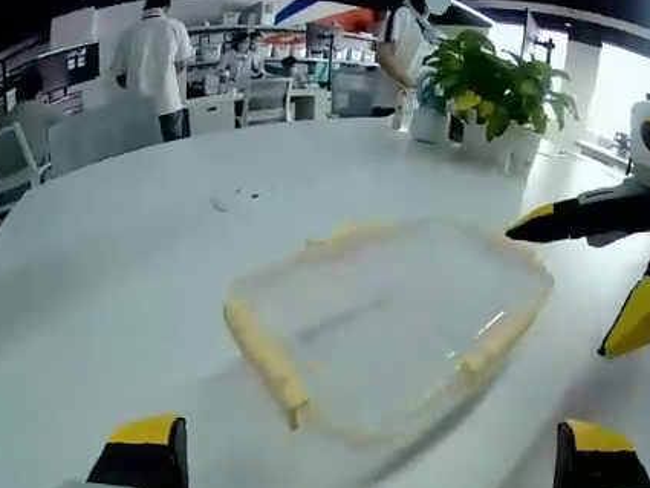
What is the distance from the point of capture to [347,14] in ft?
15.547

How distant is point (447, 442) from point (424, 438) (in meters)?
0.014

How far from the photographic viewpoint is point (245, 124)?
9.942 ft

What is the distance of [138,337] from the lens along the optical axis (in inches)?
8.46

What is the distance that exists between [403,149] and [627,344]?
702 mm

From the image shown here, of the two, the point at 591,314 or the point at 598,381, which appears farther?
the point at 591,314

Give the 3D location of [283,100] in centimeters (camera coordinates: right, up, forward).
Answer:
(-45.9, 146.1, 307.1)

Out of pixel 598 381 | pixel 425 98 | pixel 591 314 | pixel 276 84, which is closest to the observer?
pixel 598 381

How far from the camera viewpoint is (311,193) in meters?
0.458

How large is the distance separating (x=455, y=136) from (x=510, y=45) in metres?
5.194

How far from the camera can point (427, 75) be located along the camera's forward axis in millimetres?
746

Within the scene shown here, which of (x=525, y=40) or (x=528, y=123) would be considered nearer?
(x=528, y=123)

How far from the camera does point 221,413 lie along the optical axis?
0.165 m

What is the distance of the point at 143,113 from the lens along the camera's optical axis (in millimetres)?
1066

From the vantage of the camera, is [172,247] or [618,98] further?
[618,98]

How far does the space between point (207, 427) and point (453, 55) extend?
2.606 feet

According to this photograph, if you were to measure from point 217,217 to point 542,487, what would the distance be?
408 millimetres

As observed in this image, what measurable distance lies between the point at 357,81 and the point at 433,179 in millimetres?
2577

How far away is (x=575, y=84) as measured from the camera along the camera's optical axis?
3506mm

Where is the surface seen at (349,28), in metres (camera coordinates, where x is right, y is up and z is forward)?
(0.267, 3.855, 4.849)

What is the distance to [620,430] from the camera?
0.123 meters

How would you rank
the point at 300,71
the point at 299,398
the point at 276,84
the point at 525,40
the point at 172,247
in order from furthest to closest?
the point at 300,71
the point at 276,84
the point at 525,40
the point at 172,247
the point at 299,398

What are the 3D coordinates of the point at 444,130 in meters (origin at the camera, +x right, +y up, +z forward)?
(0.320, 0.323, 0.823)
